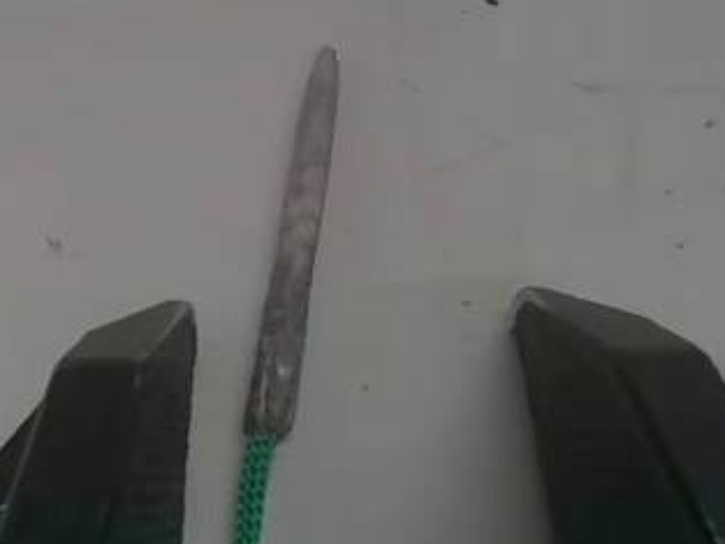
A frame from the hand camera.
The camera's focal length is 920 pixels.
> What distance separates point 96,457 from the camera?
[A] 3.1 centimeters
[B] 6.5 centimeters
B
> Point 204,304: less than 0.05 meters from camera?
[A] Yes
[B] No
B
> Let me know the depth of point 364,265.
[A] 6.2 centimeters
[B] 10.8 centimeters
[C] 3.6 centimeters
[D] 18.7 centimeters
B
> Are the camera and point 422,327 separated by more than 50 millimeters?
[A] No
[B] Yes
B
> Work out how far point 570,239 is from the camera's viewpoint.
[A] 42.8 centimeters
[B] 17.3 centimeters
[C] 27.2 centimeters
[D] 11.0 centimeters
D
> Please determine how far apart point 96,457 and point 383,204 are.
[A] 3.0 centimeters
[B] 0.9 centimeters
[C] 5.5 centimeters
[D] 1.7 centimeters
C
